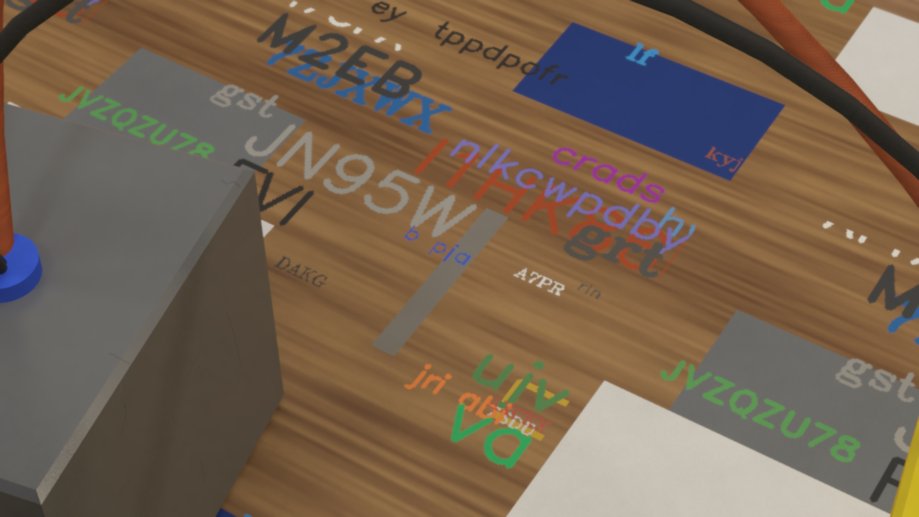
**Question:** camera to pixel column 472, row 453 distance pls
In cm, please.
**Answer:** 52.9

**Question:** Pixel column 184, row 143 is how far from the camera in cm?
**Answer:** 61.5

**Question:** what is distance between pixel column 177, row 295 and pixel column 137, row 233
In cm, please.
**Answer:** 2.1

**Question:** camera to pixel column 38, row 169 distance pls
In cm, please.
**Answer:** 47.1

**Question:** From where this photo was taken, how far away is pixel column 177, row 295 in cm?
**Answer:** 44.6

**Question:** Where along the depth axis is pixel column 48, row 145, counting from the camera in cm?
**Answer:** 47.7

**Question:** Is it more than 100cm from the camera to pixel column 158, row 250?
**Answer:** no

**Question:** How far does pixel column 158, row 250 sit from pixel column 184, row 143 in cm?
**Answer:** 16.8

